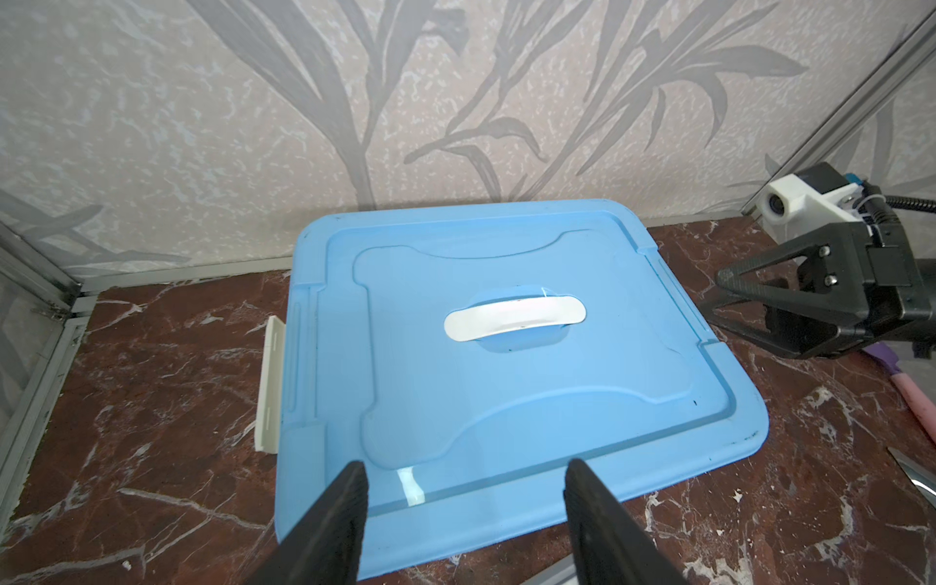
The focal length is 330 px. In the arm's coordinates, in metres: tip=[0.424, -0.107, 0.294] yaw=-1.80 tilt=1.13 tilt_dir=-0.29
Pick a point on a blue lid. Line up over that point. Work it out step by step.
Blue lid: at (466, 421)
Where the gripper would land: (439, 520)
Offset right in the picture: about 0.015 m
Offset up in the picture: about 0.049 m
Picture right, in the arm's axes = (cos(yaw), sin(yaw)) = (cos(-1.80), sin(-1.80)) = (-0.227, -0.974)
Picture up, in the arm's axes = (-sin(yaw), cos(yaw)) = (0.974, -0.227)
Move = offset right * picture right + offset up * picture up = 0.015 * (-0.227, -0.974) + 0.049 * (0.974, -0.227) = (0.044, -0.026) m
Goal = tip + move = (0.424, -0.107) + (0.044, -0.026) = (0.468, -0.133) m
Distance to move = sqrt(0.044^2 + (-0.026)^2) = 0.051 m
Lined up before the move (within 0.02 m)? 0.051 >= 0.02, so no
